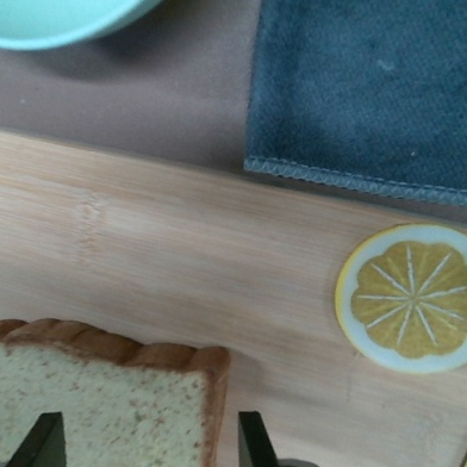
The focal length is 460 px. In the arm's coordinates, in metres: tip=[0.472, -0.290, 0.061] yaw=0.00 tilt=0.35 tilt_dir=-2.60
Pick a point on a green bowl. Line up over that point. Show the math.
Green bowl: at (5, 11)
Going straight down, the gripper lands at: (178, 382)
Error right in the image ≈ -0.060 m
Error up in the image ≈ 0.144 m
Image right, in the arm's axes = (cos(yaw), sin(yaw)) = (cos(0.00), sin(0.00)) = (1.000, 0.000)
Image up, in the arm's axes = (-sin(yaw), cos(yaw)) = (0.000, 1.000)
Move = error right × image right + error up × image up = -0.060 × (1.000, 0.000) + 0.144 × (0.000, 1.000) = (-0.060, 0.144) m
Goal = tip + move = (0.472, -0.290) + (-0.060, 0.144) = (0.412, -0.146) m
Distance to move = √((-0.060)² + 0.144²) = 0.156 m
Lined up before the move (within 0.02 m)? 0.156 ≥ 0.02, so no
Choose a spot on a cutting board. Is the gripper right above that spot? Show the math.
Cutting board: at (150, 249)
Going straight down, the gripper lands at: (178, 382)
Error right in the image ≈ -0.017 m
Error up in the image ≈ 0.053 m
Image right, in the arm's axes = (cos(yaw), sin(yaw)) = (cos(0.00), sin(0.00)) = (1.000, 0.000)
Image up, in the arm's axes = (-sin(yaw), cos(yaw)) = (0.000, 1.000)
Move = error right × image right + error up × image up = -0.017 × (1.000, 0.000) + 0.053 × (0.000, 1.000) = (-0.017, 0.053) m
Goal = tip + move = (0.472, -0.290) + (-0.017, 0.053) = (0.455, -0.237) m
Distance to move = √((-0.017)² + 0.053²) = 0.056 m
Lined up (within 0.02 m)? 0.056 ≥ 0.02, so no
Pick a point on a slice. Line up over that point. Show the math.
Slice: at (139, 406)
Going straight down, the gripper lands at: (178, 382)
Error right in the image ≈ -0.018 m
Error up in the image ≈ -0.015 m
Image right, in the arm's axes = (cos(yaw), sin(yaw)) = (cos(0.00), sin(0.00)) = (1.000, 0.000)
Image up, in the arm's axes = (-sin(yaw), cos(yaw)) = (0.000, 1.000)
Move = error right × image right + error up × image up = -0.018 × (1.000, 0.000) + (-0.015) × (0.000, 1.000) = (-0.018, -0.015) m
Goal = tip + move = (0.472, -0.290) + (-0.018, -0.015) = (0.454, -0.305) m
Distance to move = √((-0.018)² + (-0.015)²) = 0.023 m
Lined up before the move (within 0.02 m)? 0.023 ≥ 0.02, so no
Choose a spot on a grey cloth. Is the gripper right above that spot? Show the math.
Grey cloth: at (402, 87)
Going straight down, the gripper lands at: (178, 382)
Error right in the image ≈ 0.077 m
Error up in the image ≈ 0.116 m
Image right, in the arm's axes = (cos(yaw), sin(yaw)) = (cos(0.00), sin(0.00)) = (1.000, 0.000)
Image up, in the arm's axes = (-sin(yaw), cos(yaw)) = (0.000, 1.000)
Move = error right × image right + error up × image up = 0.077 × (1.000, 0.000) + 0.116 × (0.000, 1.000) = (0.077, 0.116) m
Goal = tip + move = (0.472, -0.290) + (0.077, 0.116) = (0.549, -0.174) m
Distance to move = √(0.077² + 0.116²) = 0.139 m
Lined up (within 0.02 m)? 0.139 ≥ 0.02, so no
